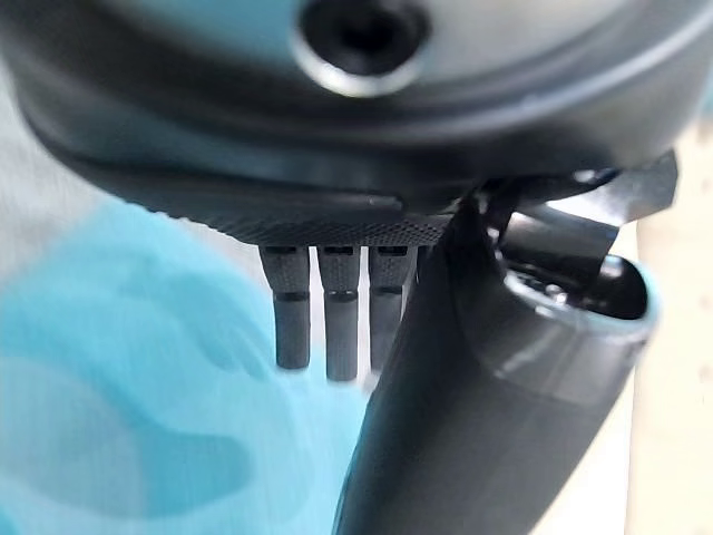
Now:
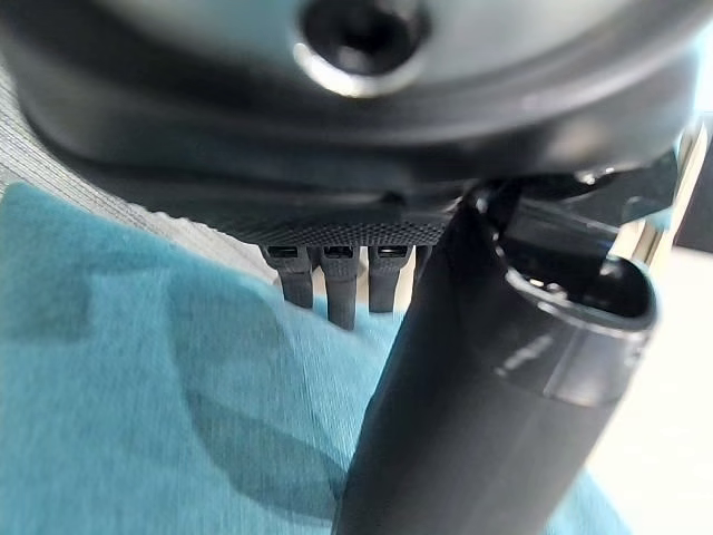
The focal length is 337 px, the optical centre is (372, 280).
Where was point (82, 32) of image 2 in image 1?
on the gripper
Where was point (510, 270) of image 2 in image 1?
on the gripper
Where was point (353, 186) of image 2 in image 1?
on the gripper
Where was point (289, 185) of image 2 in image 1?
on the gripper
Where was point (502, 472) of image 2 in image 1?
moved
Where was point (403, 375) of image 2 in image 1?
on the gripper
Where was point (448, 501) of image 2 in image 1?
moved
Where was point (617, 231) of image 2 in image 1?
on the gripper
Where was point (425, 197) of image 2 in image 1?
on the gripper
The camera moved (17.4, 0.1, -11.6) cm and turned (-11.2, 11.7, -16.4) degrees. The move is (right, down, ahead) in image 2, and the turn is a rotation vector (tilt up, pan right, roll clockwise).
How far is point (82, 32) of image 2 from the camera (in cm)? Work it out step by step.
Match in image 1: it moves with the camera, so can't triangulate
Depth ≈ 4.1 cm
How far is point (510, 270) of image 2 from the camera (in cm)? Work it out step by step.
Match in image 1: it moves with the camera, so can't triangulate
Depth ≈ 5.7 cm
